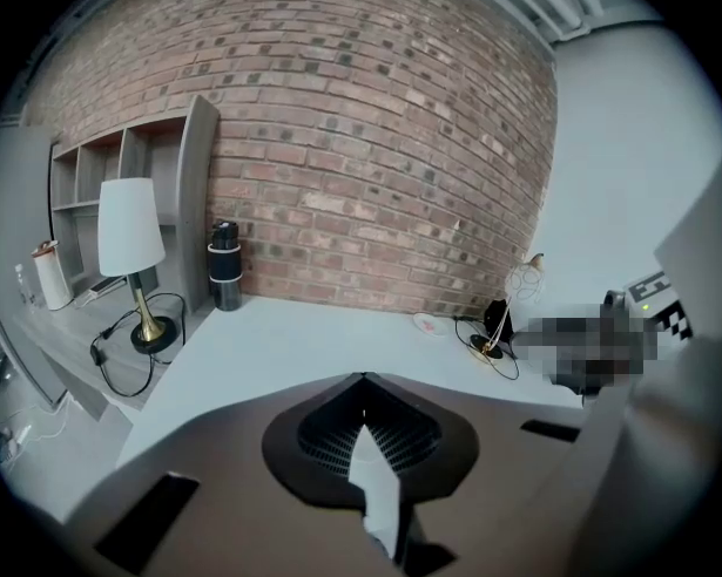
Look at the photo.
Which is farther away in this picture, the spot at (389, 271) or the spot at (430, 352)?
the spot at (389, 271)
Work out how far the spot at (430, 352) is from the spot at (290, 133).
~0.773 m
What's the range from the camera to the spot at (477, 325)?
That's 0.766 m.
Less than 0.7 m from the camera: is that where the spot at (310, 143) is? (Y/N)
Y
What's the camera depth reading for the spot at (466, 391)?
About 0.395 m from the camera.
